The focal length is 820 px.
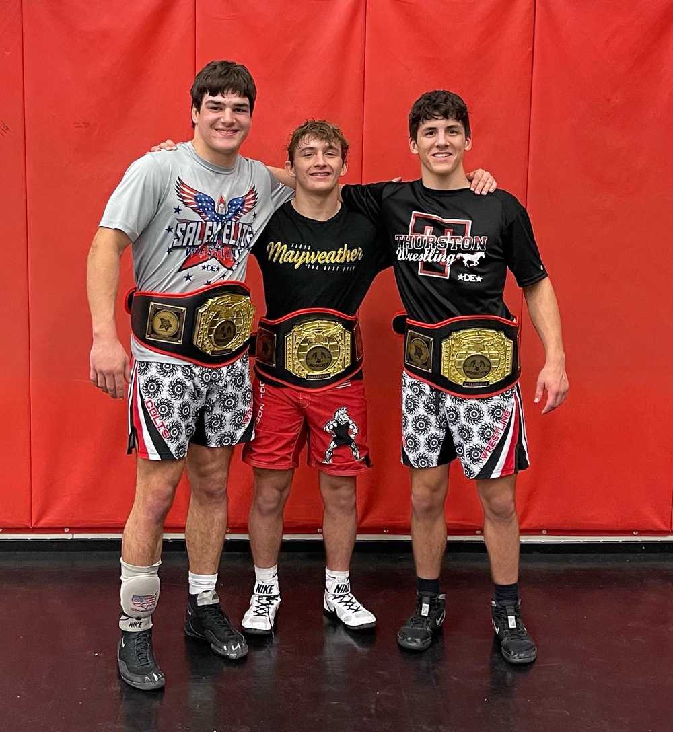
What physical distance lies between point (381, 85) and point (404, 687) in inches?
76.3

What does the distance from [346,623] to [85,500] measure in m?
1.11

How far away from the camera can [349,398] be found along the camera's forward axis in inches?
96.7

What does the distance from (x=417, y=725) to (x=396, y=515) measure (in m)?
1.09

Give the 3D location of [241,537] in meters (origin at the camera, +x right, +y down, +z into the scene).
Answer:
(-0.36, 0.65, 3.09)

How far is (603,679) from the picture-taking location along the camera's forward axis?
2.25m

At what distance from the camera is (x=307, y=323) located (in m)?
2.38

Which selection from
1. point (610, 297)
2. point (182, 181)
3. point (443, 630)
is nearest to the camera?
point (182, 181)

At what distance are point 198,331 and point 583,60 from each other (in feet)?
5.60

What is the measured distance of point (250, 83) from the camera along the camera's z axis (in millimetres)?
2164

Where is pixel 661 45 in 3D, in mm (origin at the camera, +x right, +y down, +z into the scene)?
(1137, -1120, 2855)

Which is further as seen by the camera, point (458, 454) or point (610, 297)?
point (610, 297)

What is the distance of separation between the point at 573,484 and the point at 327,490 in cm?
107

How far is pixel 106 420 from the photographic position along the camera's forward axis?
2.96 metres

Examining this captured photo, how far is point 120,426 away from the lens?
2969 millimetres

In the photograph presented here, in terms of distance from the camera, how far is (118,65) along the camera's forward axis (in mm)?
2781

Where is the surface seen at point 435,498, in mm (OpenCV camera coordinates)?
(294, 392, 2424)

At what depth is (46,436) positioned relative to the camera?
296 cm

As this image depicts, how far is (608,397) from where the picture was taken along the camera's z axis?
304 centimetres

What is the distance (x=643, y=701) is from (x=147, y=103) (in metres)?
2.39

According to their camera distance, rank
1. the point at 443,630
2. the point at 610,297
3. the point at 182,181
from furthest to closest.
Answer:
1. the point at 610,297
2. the point at 443,630
3. the point at 182,181

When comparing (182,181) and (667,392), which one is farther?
(667,392)
